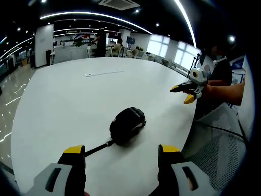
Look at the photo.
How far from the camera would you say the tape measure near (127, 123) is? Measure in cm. 16.9cm
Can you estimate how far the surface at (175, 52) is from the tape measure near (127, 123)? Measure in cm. 603.8cm
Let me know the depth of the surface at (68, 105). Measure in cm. 26.2cm
